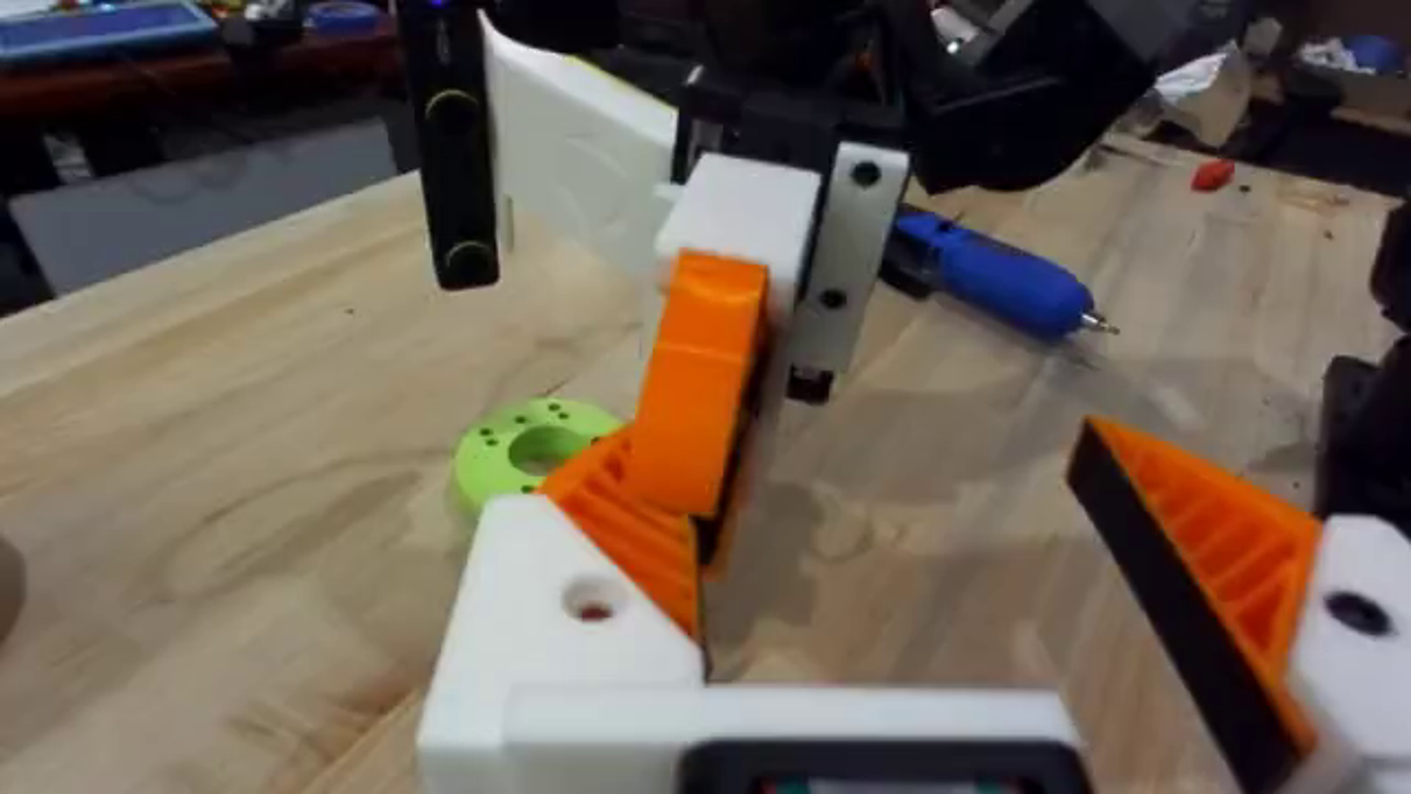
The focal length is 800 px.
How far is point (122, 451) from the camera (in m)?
0.410
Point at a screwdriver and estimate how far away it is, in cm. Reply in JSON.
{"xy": [942, 256], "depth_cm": 56.7}
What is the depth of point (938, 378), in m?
0.499
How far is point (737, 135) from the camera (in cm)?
21.6
